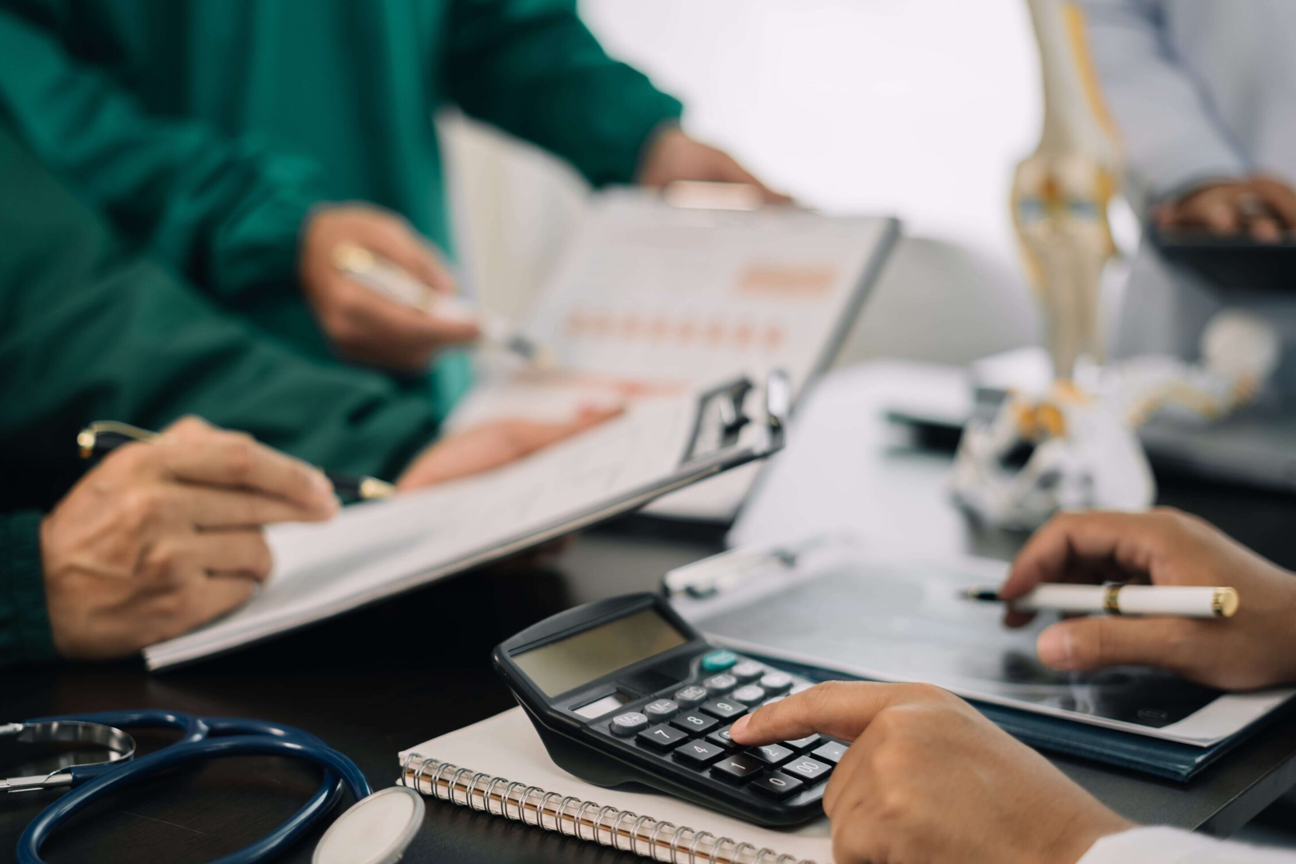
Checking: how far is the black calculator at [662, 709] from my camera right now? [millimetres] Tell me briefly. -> I'd say 609 mm.
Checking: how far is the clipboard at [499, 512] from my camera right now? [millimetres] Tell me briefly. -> I'd say 779 mm.
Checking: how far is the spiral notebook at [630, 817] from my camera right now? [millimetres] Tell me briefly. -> I'd say 573 mm.
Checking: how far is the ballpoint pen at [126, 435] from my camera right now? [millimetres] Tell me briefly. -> I'd say 790 mm.
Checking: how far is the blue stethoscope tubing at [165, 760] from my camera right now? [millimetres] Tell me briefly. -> I'd say 625 mm.
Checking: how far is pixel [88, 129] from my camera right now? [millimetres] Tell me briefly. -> I'd say 1134 mm.
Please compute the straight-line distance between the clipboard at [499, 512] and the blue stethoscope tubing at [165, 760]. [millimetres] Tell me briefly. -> Looks like 208 mm.
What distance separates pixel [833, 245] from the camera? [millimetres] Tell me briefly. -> Somewhere near 1089 mm.
